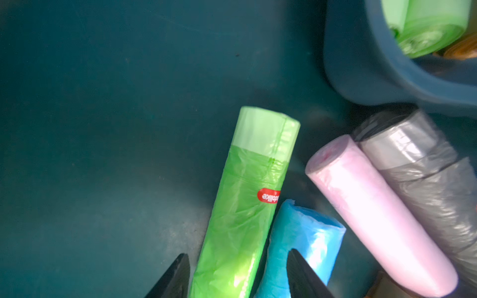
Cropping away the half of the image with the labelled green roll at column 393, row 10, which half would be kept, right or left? left
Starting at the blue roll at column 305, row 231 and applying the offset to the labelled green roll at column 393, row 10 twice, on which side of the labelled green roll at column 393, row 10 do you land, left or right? right
